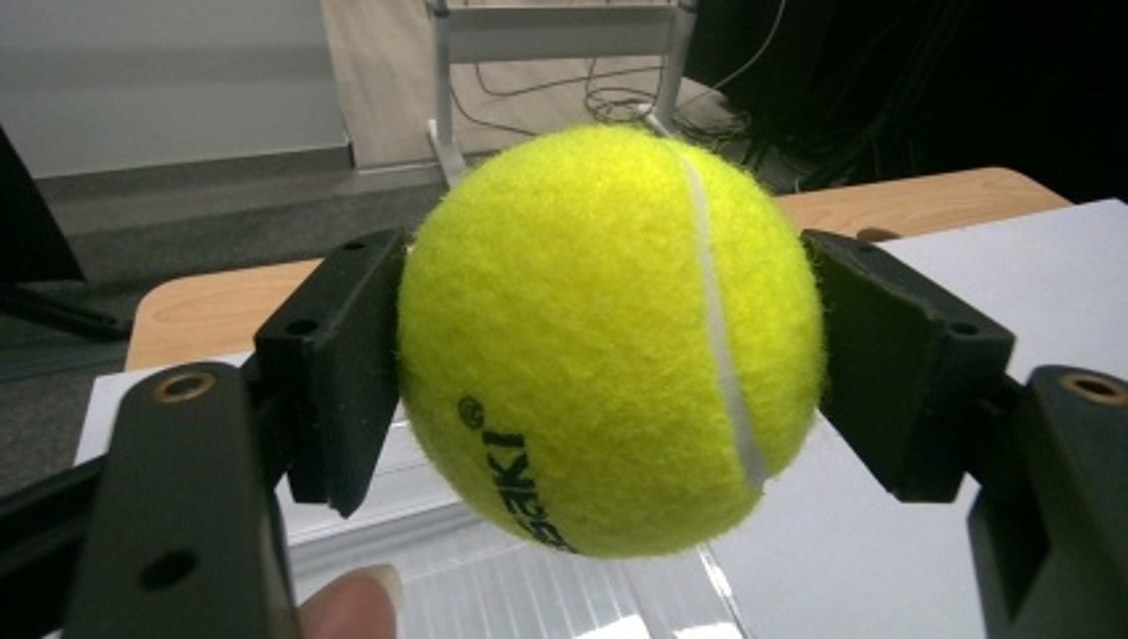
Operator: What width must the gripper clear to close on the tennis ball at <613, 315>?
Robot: 2.5 in
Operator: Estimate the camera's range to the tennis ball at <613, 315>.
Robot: 2.9 in
